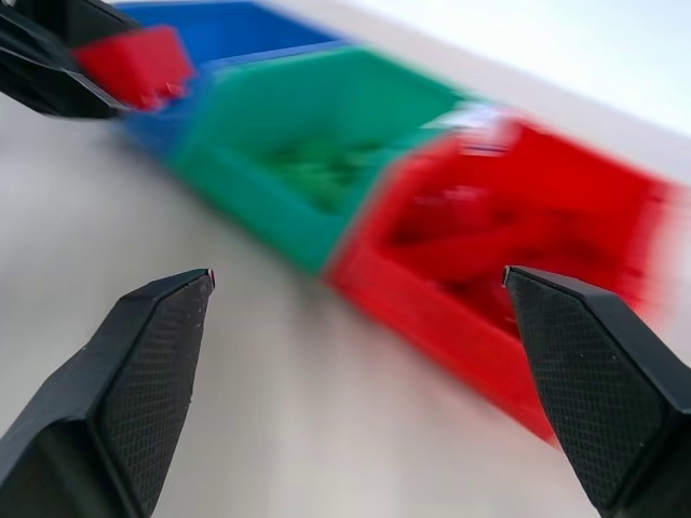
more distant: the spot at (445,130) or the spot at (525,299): the spot at (445,130)
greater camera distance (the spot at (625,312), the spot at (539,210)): the spot at (539,210)
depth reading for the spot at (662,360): 0.062 m
